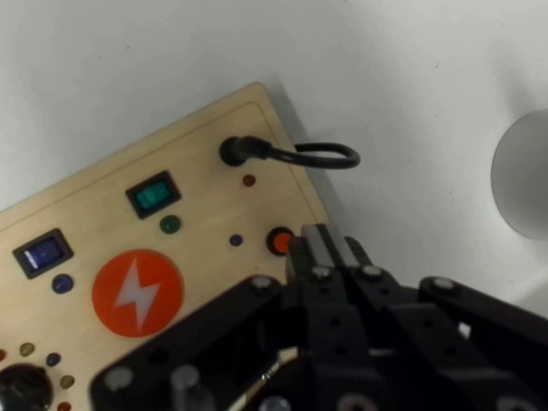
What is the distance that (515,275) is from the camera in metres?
0.268

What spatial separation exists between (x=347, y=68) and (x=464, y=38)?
2.91 inches

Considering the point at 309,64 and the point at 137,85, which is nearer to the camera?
the point at 137,85

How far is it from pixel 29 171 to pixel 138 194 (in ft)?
0.211

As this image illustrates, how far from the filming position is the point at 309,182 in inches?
7.97

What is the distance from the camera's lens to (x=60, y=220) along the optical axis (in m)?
0.176

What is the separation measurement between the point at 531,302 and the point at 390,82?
15.5 centimetres

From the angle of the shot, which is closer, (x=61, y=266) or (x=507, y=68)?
(x=61, y=266)

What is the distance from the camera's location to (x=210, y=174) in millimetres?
191

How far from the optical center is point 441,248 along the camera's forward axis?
0.256 m

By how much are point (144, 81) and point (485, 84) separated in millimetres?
195

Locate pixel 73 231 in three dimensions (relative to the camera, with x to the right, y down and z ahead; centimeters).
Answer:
(-8.8, 1.1, 17.7)

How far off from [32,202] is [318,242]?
122 millimetres

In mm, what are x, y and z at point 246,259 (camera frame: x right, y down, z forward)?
(-13, 25, 196)

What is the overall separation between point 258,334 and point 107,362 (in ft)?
0.332

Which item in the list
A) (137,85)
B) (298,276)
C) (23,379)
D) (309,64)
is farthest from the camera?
(309,64)

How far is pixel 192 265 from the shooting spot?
190 mm

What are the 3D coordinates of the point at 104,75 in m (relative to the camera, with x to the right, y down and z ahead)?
(-0.085, -0.065, 0.204)

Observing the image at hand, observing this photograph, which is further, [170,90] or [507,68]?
[507,68]

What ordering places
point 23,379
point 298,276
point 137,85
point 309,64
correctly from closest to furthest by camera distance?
point 298,276, point 23,379, point 137,85, point 309,64

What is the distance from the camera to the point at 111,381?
0.080 metres

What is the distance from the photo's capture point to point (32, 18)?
194mm

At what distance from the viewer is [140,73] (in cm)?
20.8
